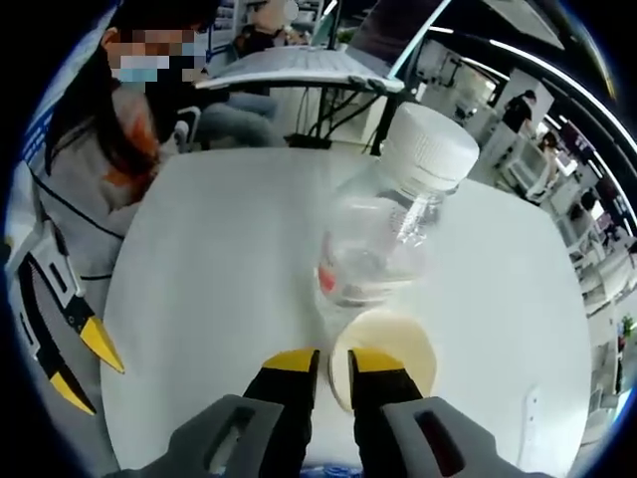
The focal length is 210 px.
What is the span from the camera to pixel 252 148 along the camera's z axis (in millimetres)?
313

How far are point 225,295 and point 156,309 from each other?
0.085m

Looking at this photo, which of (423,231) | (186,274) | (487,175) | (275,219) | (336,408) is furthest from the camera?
(487,175)

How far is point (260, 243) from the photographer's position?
0.729ft

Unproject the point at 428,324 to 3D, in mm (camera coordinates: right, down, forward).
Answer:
(111, 84, 202)

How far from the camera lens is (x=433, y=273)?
9.35 inches

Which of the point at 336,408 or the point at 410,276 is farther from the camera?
the point at 336,408

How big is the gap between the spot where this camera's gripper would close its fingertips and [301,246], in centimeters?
12.3

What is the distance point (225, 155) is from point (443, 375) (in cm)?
43.1

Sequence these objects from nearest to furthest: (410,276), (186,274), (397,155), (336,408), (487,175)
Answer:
(397,155) < (410,276) < (336,408) < (186,274) < (487,175)

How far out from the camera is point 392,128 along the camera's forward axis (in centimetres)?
6.3

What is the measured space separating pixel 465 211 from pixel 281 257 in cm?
32.3

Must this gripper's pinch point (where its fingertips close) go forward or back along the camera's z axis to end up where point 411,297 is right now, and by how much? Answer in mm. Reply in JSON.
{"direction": "forward", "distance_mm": 89}

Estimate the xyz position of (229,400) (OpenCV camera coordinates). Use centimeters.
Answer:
(-3.8, 5.9, 5.9)

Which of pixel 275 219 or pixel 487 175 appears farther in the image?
pixel 487 175

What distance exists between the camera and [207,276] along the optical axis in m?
0.192

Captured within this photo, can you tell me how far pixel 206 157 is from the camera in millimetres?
289

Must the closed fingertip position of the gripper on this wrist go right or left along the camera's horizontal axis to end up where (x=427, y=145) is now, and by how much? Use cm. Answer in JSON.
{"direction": "right", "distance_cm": 1.9}

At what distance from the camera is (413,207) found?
0.234 ft

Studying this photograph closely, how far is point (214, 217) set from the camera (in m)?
0.230

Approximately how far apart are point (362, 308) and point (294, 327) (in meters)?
0.083

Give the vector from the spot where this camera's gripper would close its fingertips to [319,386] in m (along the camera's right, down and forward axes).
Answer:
(-0.018, 0.067, 0.029)

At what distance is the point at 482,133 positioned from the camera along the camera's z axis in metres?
2.351

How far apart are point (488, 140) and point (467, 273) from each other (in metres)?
3.321

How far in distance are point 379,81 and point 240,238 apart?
0.822ft

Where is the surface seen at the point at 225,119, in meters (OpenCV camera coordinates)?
(-0.544, -0.681, 0.874)

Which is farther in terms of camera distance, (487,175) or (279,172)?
(487,175)
